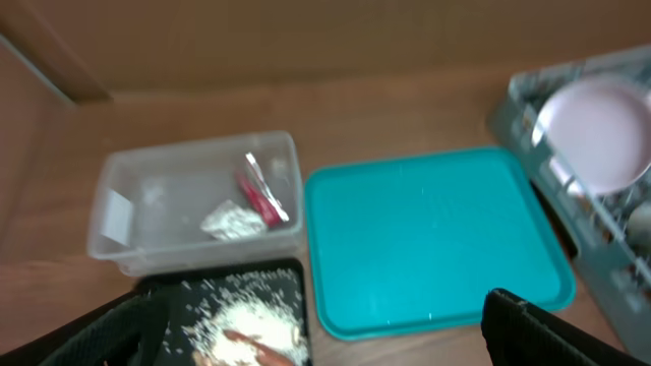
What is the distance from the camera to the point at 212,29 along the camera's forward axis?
63.9cm

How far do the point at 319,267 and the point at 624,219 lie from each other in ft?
1.742

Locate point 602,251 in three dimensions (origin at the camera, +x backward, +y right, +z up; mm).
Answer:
(-493, 418, -102)

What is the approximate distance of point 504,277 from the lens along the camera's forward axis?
1.771 ft

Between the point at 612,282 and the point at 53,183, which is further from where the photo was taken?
the point at 53,183

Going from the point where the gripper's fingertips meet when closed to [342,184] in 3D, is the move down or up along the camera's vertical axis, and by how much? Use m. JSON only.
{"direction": "up", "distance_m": 0.033}

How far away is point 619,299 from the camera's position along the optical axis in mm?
482

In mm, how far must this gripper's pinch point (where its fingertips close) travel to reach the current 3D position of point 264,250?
461

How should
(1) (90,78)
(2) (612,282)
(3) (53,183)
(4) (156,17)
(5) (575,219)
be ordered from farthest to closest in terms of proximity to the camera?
(1) (90,78)
(3) (53,183)
(4) (156,17)
(5) (575,219)
(2) (612,282)

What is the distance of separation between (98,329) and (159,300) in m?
0.024

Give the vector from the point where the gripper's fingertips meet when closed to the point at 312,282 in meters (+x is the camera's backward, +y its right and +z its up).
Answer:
(-0.447, -0.021, -0.127)

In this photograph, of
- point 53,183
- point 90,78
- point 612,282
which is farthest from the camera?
point 90,78

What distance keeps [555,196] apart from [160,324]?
2.100 feet

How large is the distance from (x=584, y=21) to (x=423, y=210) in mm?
576

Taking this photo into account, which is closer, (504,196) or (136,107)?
(504,196)

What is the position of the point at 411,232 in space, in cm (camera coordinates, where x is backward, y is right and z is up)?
(-58.1, 15.0, -8.5)

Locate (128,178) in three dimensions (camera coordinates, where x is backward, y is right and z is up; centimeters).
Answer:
(-58.8, -35.4, 1.0)

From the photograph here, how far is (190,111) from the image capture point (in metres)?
0.736

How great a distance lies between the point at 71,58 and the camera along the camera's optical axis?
0.658 metres

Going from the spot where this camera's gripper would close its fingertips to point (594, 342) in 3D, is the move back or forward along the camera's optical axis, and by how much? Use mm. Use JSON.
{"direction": "back", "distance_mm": 32}

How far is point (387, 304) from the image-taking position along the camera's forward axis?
0.525 meters

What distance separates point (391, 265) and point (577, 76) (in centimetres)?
53.1

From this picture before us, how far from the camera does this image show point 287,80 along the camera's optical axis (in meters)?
0.770

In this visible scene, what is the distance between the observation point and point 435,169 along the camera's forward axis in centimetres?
64.2

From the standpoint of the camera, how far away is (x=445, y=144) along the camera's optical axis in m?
0.673

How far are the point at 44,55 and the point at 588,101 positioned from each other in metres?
1.068

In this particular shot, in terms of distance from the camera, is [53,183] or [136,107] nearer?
[53,183]
